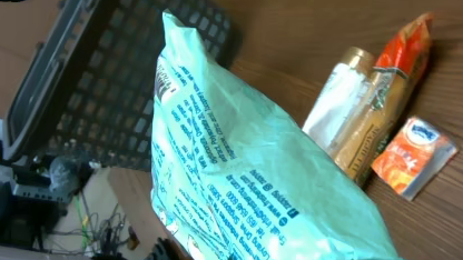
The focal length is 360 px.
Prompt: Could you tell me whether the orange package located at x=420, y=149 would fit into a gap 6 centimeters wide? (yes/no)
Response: No

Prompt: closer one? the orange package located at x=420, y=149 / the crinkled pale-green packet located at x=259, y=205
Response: The crinkled pale-green packet

